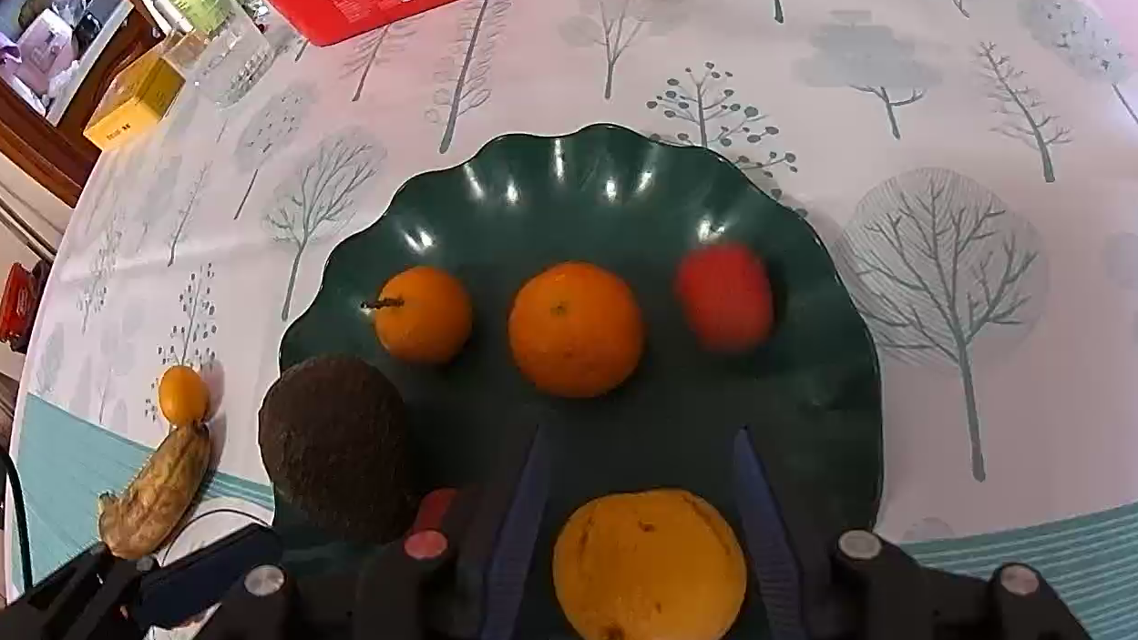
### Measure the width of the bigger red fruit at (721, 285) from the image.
0.030 m.

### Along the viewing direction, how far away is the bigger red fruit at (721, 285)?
0.175 m.

